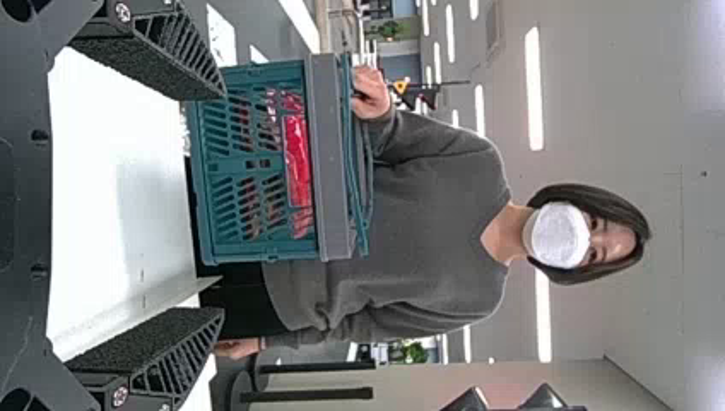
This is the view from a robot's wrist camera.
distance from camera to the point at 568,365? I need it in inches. ~111.6 in.
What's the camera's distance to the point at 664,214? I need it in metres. ~2.190 m.
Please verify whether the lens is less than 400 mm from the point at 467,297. No.
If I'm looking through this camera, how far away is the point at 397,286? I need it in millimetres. ~770 mm.
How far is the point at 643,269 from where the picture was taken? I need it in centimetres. ~240.0 cm.
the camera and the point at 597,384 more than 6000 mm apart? No.
